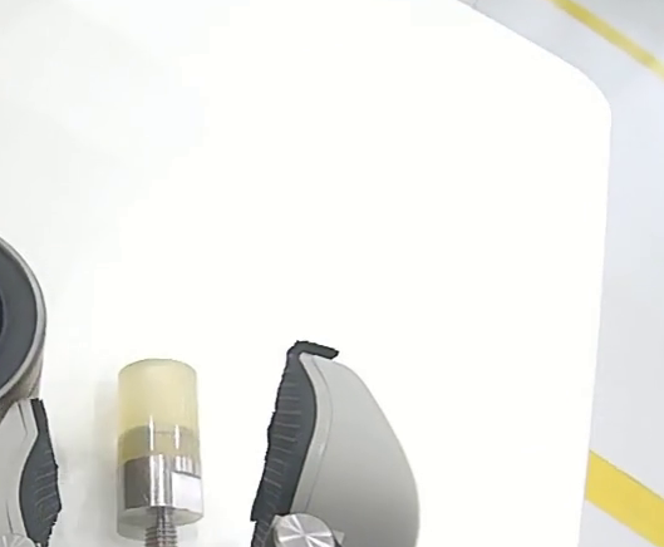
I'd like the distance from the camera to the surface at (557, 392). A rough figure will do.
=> 11 inches.
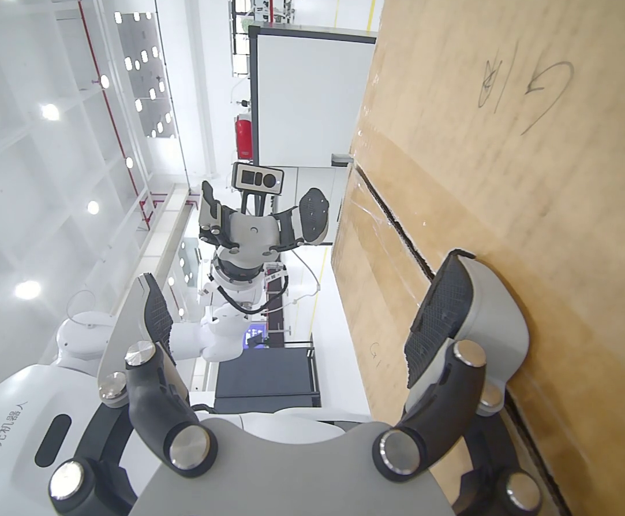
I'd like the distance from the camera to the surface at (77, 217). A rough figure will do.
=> 165 inches.
